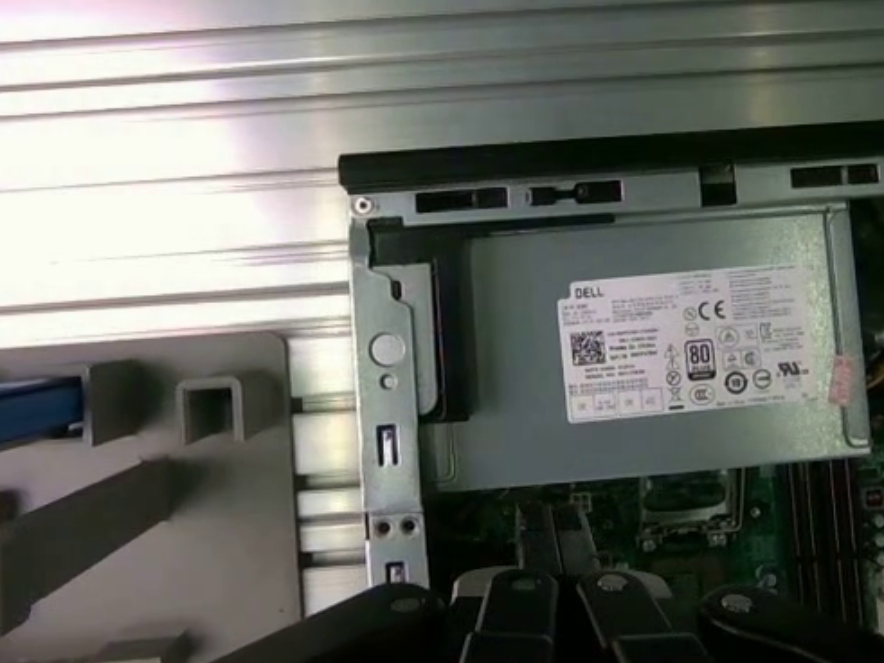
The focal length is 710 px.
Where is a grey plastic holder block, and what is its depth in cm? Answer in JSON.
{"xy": [240, 406], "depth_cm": 32.4}
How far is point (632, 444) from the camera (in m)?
0.215
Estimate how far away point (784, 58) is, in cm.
38.6
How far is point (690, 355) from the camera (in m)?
0.217
